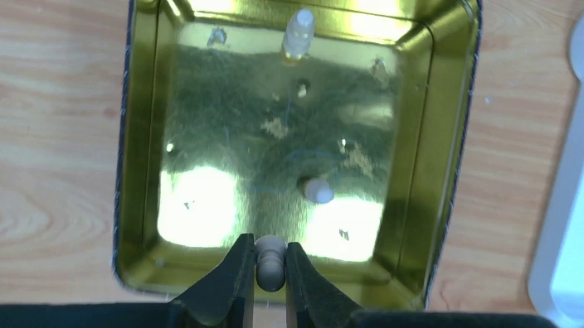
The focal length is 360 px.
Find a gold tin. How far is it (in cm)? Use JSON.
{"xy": [247, 120], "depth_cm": 22.3}
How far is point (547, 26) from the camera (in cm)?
22.7
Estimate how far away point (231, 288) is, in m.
0.090
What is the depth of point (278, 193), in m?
0.230
